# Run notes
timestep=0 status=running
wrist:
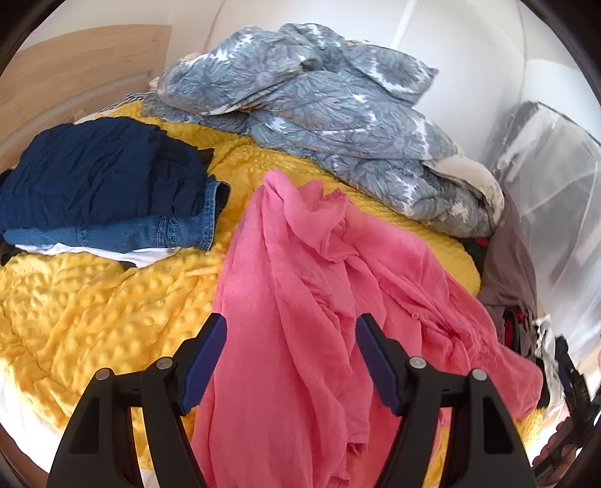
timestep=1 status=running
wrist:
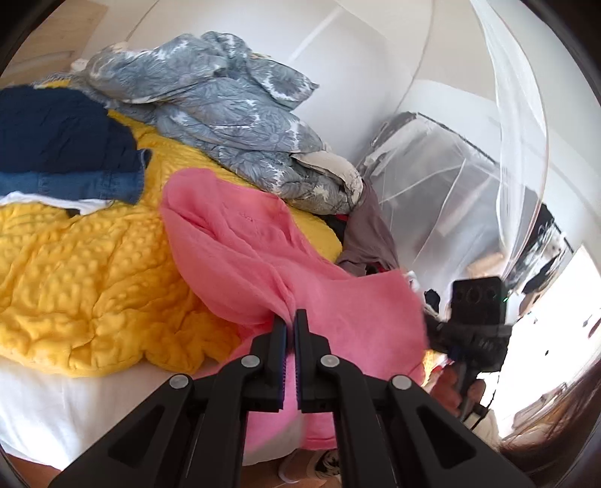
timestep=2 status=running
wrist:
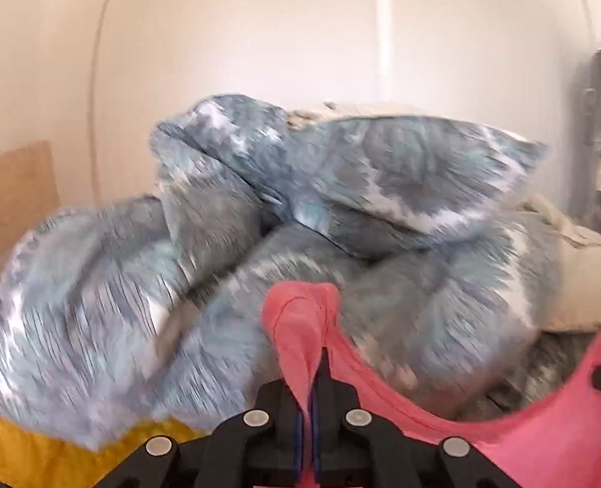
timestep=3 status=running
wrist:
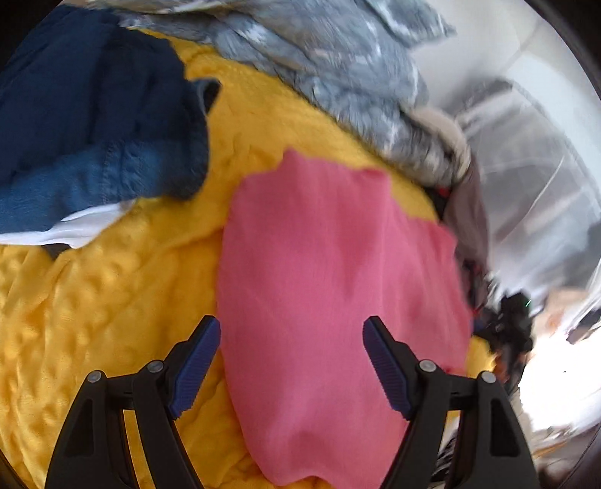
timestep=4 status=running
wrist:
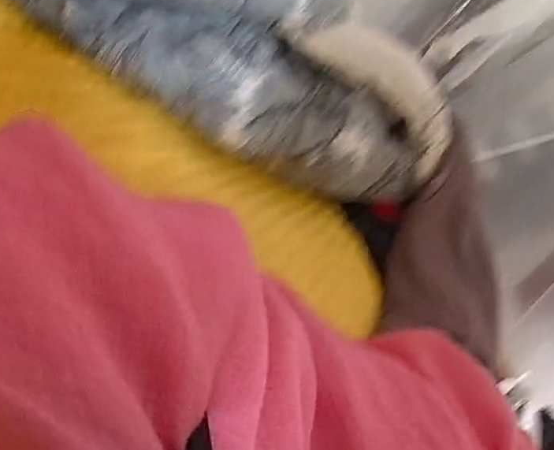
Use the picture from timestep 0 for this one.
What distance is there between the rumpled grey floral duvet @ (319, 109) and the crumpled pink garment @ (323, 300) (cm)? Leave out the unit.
36.9
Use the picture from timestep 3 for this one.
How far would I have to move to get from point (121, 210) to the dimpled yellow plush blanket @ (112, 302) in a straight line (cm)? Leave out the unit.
6.2
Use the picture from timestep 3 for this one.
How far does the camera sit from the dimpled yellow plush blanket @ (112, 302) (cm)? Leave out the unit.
10.0
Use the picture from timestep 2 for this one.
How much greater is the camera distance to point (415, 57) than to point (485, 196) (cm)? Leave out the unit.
47.1
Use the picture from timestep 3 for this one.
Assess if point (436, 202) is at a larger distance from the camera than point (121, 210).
yes
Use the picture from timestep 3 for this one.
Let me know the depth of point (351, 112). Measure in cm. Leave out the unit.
39.8
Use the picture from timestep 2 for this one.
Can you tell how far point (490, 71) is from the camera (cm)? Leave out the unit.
71.9
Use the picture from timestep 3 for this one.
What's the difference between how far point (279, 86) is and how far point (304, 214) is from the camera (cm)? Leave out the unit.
23.7
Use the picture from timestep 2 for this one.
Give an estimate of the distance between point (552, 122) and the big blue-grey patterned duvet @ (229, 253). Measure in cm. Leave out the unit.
124.7
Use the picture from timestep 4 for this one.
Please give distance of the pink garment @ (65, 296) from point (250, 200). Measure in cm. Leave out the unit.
40.3
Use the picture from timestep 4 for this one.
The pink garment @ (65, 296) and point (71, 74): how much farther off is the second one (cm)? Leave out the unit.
29.0
